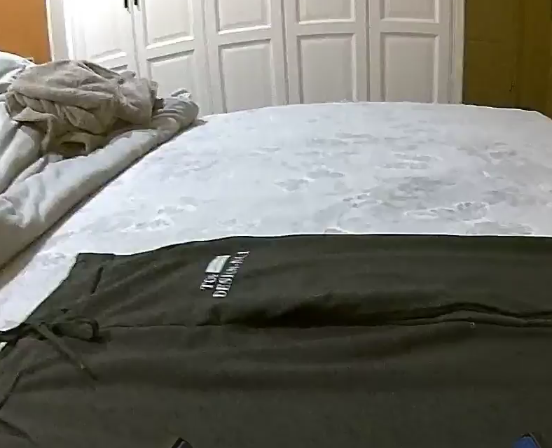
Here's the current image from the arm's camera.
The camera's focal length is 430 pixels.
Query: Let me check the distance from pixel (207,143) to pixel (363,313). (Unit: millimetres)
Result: 886 mm.
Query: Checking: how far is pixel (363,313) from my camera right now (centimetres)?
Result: 34.6 cm.
